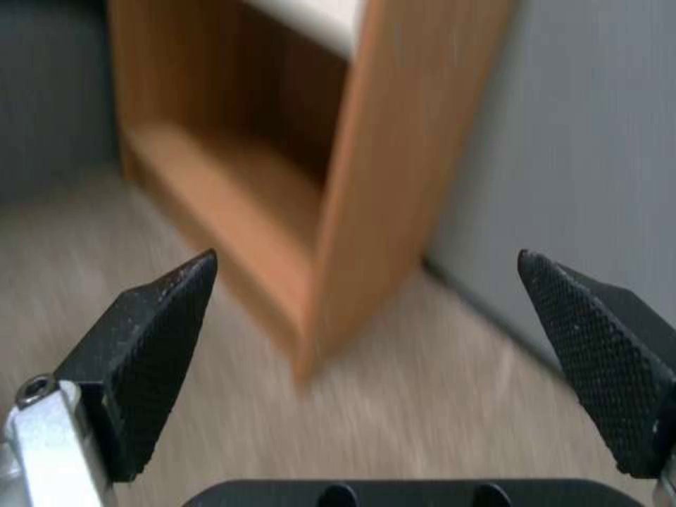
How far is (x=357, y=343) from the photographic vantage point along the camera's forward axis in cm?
42.4

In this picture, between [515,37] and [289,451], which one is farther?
[515,37]

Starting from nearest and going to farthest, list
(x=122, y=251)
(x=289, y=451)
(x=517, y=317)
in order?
(x=289, y=451) < (x=122, y=251) < (x=517, y=317)

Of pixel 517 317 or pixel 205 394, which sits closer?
pixel 205 394

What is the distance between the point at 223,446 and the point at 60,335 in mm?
177

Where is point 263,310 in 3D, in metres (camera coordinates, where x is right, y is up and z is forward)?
(-0.087, -0.048, 0.391)

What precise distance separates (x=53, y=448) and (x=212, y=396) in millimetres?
289

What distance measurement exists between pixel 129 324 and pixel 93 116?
0.56m

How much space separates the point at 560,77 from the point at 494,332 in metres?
0.28

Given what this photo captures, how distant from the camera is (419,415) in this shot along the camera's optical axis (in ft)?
1.27

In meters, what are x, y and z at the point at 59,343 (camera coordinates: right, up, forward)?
(-0.261, -0.062, 0.317)

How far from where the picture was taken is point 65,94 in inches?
18.38

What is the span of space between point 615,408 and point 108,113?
0.65m

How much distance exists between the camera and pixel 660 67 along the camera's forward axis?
375mm

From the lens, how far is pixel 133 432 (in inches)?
3.06

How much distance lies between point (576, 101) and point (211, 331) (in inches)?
19.32

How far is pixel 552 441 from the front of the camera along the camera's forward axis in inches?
16.64

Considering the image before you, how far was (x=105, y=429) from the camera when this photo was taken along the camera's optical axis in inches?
2.81

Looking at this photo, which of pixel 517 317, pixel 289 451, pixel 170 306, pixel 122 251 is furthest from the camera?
pixel 517 317

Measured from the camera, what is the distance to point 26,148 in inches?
17.68

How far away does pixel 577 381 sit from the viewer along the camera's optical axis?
9.2 centimetres

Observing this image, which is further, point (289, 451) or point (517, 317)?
point (517, 317)

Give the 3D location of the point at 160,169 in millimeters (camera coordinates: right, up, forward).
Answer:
(-235, 84, 448)
